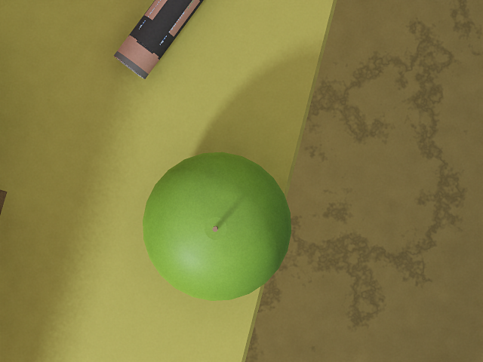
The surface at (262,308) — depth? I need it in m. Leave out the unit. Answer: 1.36
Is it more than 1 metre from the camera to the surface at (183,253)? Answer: no
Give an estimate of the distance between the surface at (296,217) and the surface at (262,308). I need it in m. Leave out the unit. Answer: 0.12
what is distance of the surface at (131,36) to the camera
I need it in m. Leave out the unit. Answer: 0.60
